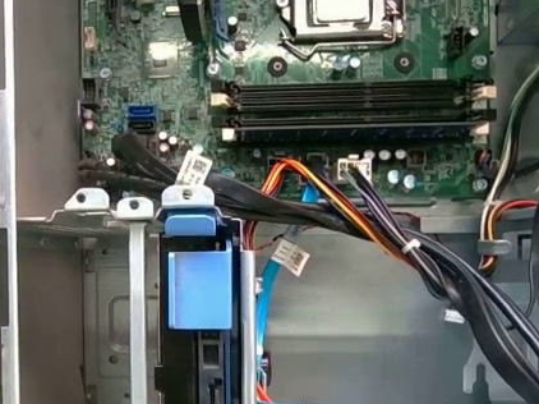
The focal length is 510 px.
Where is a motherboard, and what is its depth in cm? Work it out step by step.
Pixel: (336, 64)
Endpoints: (83, 78), (492, 78)
Size in pixels = 492 - 83 = 409 px
Actual size: about 24.1 cm
Depth = focal length * actual size / size in pixels = 510 * 24.1 / 409 = 30.1 cm
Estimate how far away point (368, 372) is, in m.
0.319
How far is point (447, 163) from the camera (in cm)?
29.7
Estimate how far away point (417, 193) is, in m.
0.299
